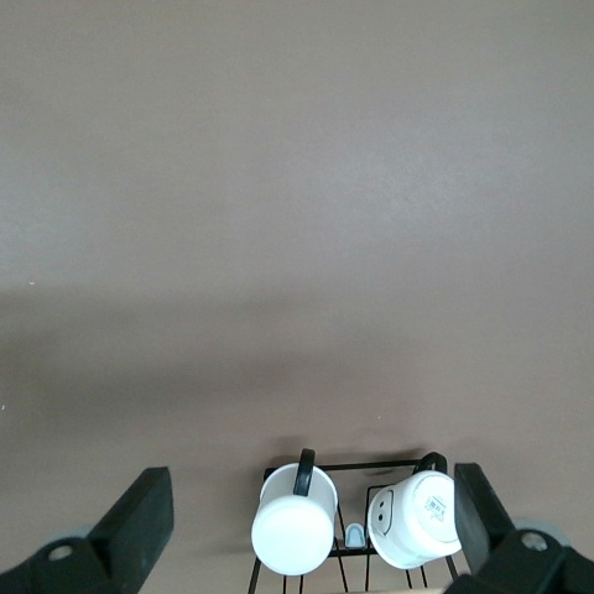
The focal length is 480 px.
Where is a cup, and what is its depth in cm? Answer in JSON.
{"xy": [295, 519], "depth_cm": 49.4}
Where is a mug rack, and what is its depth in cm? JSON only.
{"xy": [369, 551], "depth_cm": 60.5}
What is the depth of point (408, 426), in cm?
64.6
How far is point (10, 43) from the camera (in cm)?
55.7
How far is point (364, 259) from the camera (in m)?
0.610
